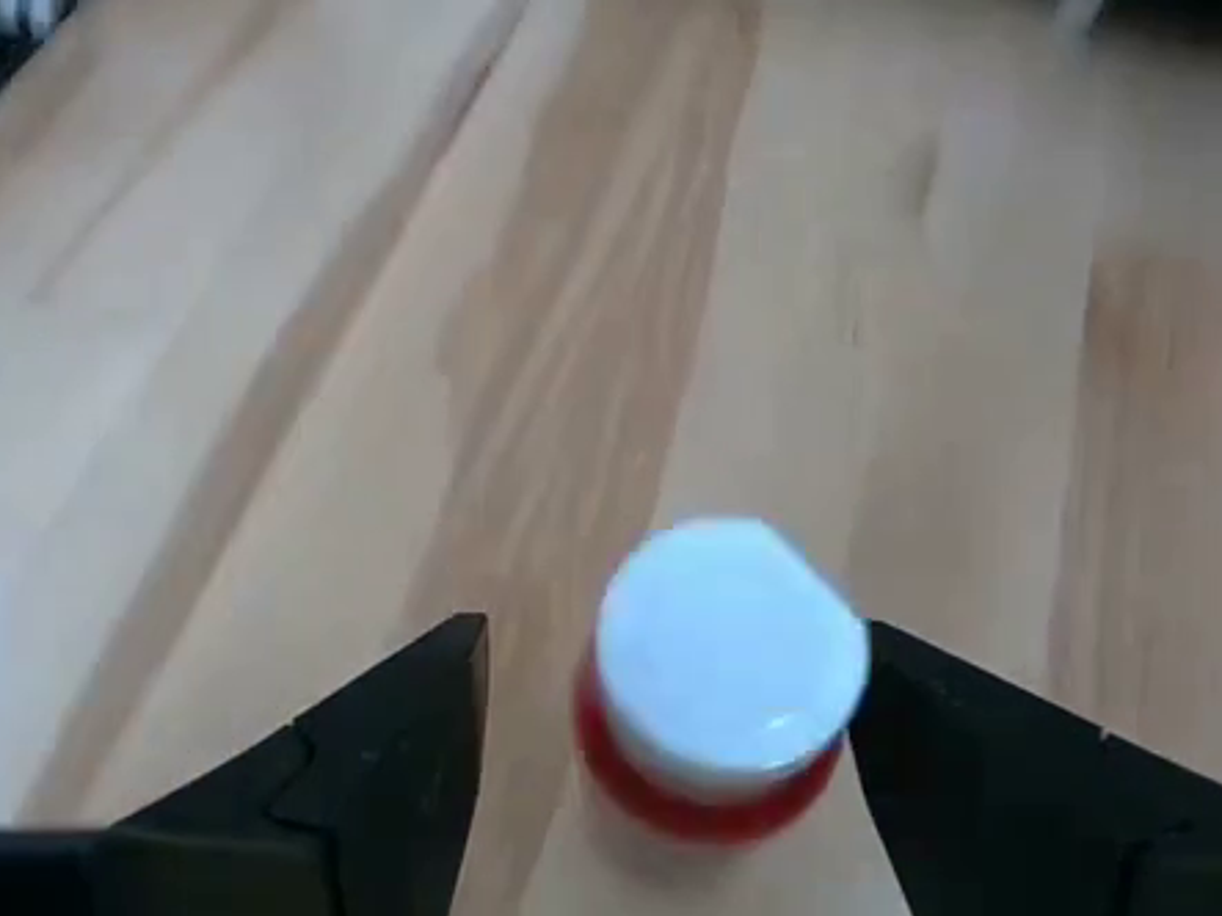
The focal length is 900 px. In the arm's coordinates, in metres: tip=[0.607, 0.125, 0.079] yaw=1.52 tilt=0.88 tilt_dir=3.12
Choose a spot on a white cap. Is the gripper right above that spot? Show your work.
White cap: at (729, 630)
Where the gripper would land: (675, 656)
Gap right in the picture ≈ 0.005 m
Gap up in the picture ≈ -0.004 m
Picture right, in the arm's axes = (cos(yaw), sin(yaw)) = (cos(1.52), sin(1.52)) = (0.051, 0.999)
Picture up, in the arm's axes = (-sin(yaw), cos(yaw)) = (-0.999, 0.051)
Move = gap right * picture right + gap up * picture up = 0.005 * (0.051, 0.999) + (-0.004) * (-0.999, 0.051) = (0.004, 0.005) m
Goal = tip + move = (0.607, 0.125) + (0.004, 0.005) = (0.611, 0.130) m
Length of the move = sqrt(0.004^2 + 0.005^2) = 0.006 m
Lined up (within 0.02 m)? 0.006 < 0.02, so yes
